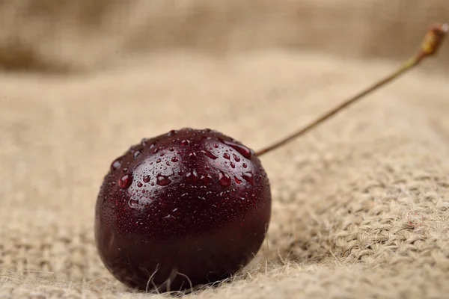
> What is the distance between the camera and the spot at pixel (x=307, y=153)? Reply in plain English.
It's about 15 cm away.
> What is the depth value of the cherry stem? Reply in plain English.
Estimated at 12 cm.
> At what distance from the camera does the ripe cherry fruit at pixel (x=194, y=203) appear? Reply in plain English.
Close to 10 cm.
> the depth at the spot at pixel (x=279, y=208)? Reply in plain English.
Estimated at 13 cm.
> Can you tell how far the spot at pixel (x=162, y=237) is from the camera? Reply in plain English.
About 10 cm from the camera.
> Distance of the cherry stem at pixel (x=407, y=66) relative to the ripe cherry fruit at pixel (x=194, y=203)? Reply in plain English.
4 cm
